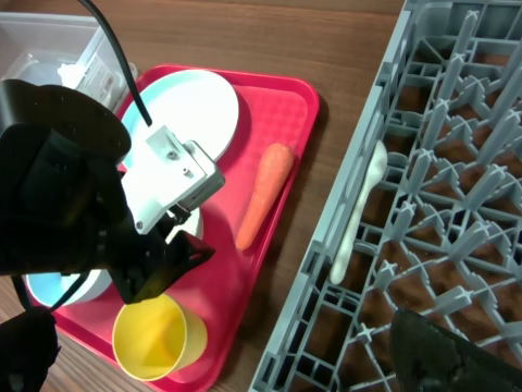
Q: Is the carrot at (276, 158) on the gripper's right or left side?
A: Right.
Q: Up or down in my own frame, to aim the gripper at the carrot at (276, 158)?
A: Down.
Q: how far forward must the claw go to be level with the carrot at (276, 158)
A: 12.3in.
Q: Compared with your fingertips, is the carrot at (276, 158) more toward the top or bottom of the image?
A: Top.
